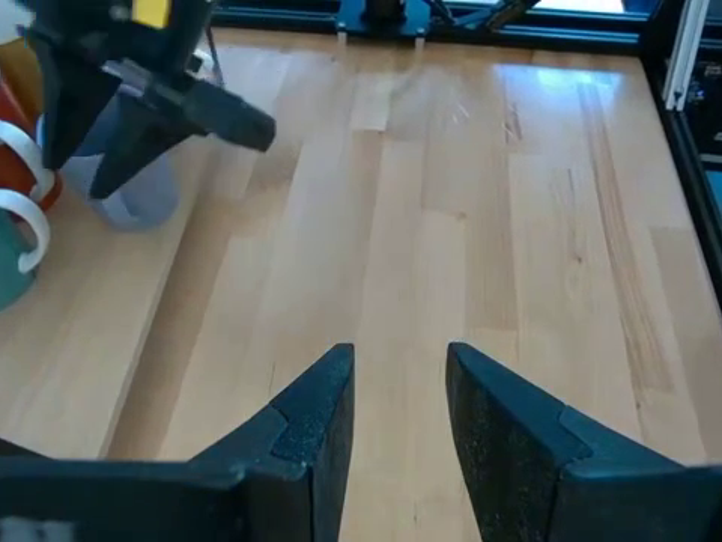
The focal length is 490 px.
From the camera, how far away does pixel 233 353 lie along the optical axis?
1.394 feet

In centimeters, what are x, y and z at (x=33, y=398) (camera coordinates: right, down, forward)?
(-24.1, 9.4, 35.1)

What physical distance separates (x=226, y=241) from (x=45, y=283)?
16.2 centimetres

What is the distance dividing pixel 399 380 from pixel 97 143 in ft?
0.98

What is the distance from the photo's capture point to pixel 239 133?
0.27 metres

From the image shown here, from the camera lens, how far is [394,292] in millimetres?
461

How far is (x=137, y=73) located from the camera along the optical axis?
278mm

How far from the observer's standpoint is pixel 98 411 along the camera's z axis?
1.137ft

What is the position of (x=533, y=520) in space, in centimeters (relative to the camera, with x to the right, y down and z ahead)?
(2.3, 3.4, 6.6)

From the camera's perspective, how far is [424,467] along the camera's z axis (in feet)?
1.23

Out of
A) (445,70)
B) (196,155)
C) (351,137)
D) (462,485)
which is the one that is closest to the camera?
(462,485)

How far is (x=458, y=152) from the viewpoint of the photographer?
0.57 m

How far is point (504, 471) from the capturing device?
0.07m

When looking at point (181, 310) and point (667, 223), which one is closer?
point (181, 310)

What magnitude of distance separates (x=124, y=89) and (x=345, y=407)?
29.0 centimetres

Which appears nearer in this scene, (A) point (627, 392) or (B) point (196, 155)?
(A) point (627, 392)

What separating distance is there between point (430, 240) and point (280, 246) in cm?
15.2
